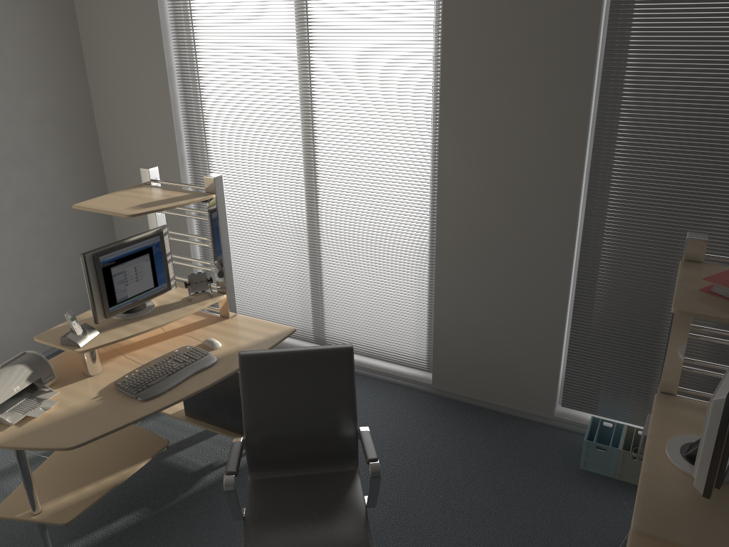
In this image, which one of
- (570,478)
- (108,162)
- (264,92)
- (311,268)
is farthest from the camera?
(108,162)

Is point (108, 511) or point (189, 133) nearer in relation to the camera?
point (108, 511)

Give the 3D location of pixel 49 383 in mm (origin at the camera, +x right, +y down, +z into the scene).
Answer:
(-1493, 521, 2993)

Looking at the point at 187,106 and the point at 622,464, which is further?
the point at 187,106

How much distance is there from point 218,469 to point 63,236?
7.65 ft

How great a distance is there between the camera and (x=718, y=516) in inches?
77.6

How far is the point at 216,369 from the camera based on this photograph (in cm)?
314

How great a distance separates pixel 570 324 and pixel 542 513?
3.66 feet

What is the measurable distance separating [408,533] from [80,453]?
172 centimetres

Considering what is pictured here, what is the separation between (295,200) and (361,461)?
1.76 m

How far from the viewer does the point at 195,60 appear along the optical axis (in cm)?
427

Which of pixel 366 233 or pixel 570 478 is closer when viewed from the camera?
pixel 570 478

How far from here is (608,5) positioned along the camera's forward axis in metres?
3.08

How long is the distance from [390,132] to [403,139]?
9 centimetres

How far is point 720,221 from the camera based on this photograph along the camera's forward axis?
10.2ft

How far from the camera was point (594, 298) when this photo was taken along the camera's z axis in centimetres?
356

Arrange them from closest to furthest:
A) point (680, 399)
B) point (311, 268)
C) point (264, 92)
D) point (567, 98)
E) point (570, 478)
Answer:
point (680, 399) → point (567, 98) → point (570, 478) → point (264, 92) → point (311, 268)

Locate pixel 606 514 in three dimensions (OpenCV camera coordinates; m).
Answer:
(1.22, 1.21, 3.18)

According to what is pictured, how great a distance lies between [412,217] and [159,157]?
2008mm

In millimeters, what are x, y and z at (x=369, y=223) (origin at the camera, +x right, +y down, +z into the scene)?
(30, -325, 4092)

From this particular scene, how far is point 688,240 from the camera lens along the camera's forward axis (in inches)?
92.7

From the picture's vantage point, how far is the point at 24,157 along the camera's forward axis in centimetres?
437

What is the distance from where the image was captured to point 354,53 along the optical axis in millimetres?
3838
